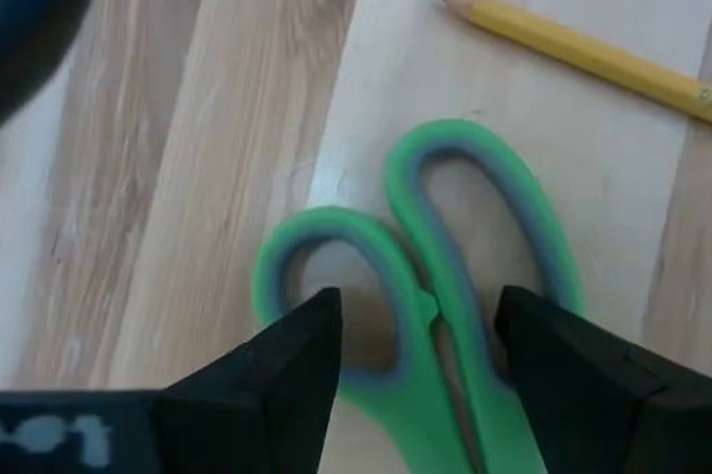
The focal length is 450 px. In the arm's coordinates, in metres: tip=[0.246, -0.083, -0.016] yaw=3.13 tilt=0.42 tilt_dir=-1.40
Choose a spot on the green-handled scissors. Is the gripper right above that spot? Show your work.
Green-handled scissors: pixel (453, 287)
Going straight down, the gripper lands at: (428, 309)
Error right in the image ≈ 0.006 m
Error up in the image ≈ 0.006 m
Image right, in the arm's axes = (cos(yaw), sin(yaw)) = (cos(3.13), sin(3.13)) = (-1.000, 0.012)
Image up, in the arm's axes = (-sin(yaw), cos(yaw)) = (-0.012, -1.000)
Move = error right × image right + error up × image up = 0.006 × (-1.000, 0.012) + 0.006 × (-0.012, -1.000) = (-0.006, -0.006) m
Goal = tip + move = (0.246, -0.083) + (-0.006, -0.006) = (0.240, -0.089) m
Length of the move = √((-0.006)² + (-0.006)²) = 0.008 m
Lined up (within 0.02 m)? 0.008 < 0.02, so yes
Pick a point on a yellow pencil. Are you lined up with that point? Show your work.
Yellow pencil: pixel (619, 71)
Going straight down, the gripper lands at: (428, 309)
Error right in the image ≈ 0.044 m
Error up in the image ≈ 0.057 m
Image right, in the arm's axes = (cos(yaw), sin(yaw)) = (cos(3.13), sin(3.13)) = (-1.000, 0.012)
Image up, in the arm's axes = (-sin(yaw), cos(yaw)) = (-0.012, -1.000)
Move = error right × image right + error up × image up = 0.044 × (-1.000, 0.012) + 0.057 × (-0.012, -1.000) = (-0.045, -0.056) m
Goal = tip + move = (0.246, -0.083) + (-0.045, -0.056) = (0.201, -0.139) m
Length of the move = √((-0.045)² + (-0.056)²) = 0.072 m
Lined up (within 0.02 m)? 0.072 ≥ 0.02, so no
